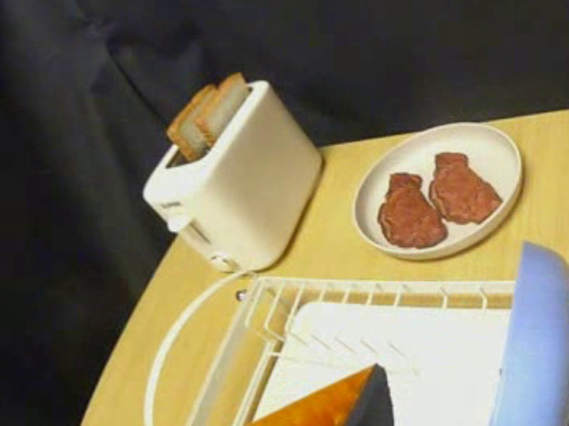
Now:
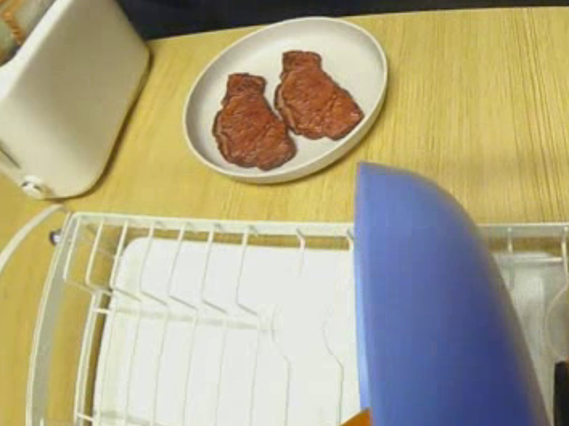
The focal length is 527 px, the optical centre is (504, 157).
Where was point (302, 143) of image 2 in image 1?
[452, 228]
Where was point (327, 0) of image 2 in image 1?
[468, 108]
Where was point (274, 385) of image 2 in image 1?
[410, 419]
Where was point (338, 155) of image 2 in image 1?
[481, 235]
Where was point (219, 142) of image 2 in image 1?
[383, 228]
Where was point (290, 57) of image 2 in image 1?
[441, 157]
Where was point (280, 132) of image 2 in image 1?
[433, 219]
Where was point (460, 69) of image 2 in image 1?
out of view
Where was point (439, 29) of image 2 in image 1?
out of view
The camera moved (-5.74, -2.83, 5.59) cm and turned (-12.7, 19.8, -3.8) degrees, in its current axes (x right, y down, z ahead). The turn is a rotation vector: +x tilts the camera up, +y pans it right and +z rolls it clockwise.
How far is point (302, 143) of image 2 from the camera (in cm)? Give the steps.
Same point in image 1: (452, 228)
Lens distortion: too large to triangulate
Depth ≈ 41.0 cm
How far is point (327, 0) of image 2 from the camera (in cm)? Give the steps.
Same point in image 1: (468, 108)
Lens distortion: too large to triangulate
Depth ≈ 57.8 cm
